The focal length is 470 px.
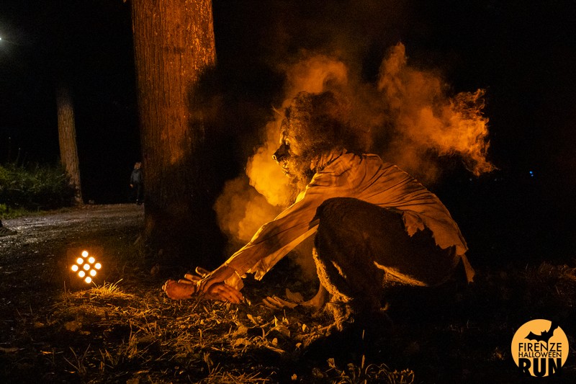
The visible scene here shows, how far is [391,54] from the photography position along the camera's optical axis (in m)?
4.46

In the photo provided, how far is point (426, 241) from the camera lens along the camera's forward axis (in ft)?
9.89

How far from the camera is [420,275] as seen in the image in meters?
3.07

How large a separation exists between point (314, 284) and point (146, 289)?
1.50 meters

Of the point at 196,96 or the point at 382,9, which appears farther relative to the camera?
the point at 382,9

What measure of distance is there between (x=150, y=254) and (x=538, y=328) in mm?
3604

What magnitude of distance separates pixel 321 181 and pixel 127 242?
3550 millimetres

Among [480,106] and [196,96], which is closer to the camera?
[480,106]

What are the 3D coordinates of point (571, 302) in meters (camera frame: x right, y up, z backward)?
(2.34, -0.91, -3.91)

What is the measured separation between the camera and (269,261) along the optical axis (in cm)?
325

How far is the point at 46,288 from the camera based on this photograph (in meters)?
4.17

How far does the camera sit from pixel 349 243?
2.85 m

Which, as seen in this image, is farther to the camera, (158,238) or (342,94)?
(158,238)

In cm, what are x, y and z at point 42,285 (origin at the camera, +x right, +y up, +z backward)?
(-222, -84, -427)

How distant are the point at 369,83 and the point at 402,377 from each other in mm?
2884

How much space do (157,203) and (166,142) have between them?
660 mm

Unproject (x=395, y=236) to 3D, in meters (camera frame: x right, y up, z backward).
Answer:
(0.68, -0.28, -2.99)

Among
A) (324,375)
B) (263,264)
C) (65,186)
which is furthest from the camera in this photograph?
(65,186)

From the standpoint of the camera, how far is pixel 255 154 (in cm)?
458

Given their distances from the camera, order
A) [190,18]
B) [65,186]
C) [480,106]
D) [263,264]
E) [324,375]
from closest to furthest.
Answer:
[324,375], [263,264], [480,106], [190,18], [65,186]

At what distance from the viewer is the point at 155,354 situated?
2.84m

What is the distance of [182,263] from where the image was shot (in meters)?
4.82

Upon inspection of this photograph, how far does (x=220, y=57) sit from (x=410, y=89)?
2.60m
